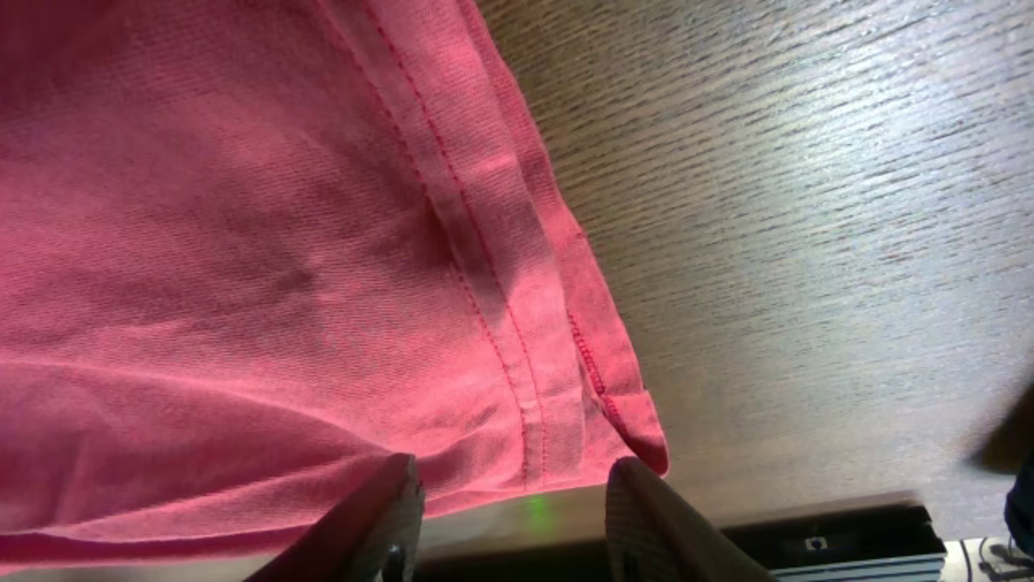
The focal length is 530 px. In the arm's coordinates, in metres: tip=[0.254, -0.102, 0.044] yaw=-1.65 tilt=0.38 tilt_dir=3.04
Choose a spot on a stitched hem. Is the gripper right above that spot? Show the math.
Stitched hem: at (533, 350)
Where the gripper would land: (513, 337)
Offset right in the picture ≈ 0.005 m
Offset up in the picture ≈ -0.007 m
Picture right, in the arm's axes = (cos(yaw), sin(yaw)) = (cos(-1.65), sin(-1.65)) = (-0.079, -0.997)
Picture up, in the arm's axes = (-sin(yaw), cos(yaw)) = (0.997, -0.079)
Move = offset right × picture right + offset up × picture up = 0.005 × (-0.079, -0.997) + (-0.007) × (0.997, -0.079) = (-0.007, -0.004) m
Goal = tip + move = (0.254, -0.102) + (-0.007, -0.004) = (0.247, -0.106) m
Distance to move = √((-0.007)² + (-0.004)²) = 0.008 m
Lined up (within 0.02 m)? 0.008 < 0.02, so yes
